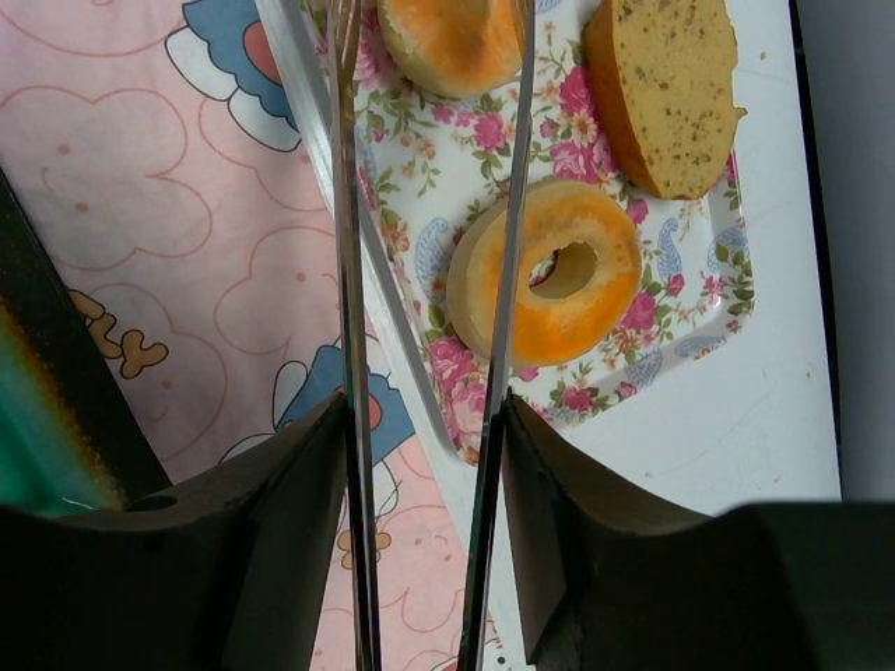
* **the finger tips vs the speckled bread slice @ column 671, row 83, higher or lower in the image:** lower
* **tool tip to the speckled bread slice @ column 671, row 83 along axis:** 18.7 centimetres
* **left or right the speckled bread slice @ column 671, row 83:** right
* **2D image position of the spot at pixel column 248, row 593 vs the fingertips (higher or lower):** lower
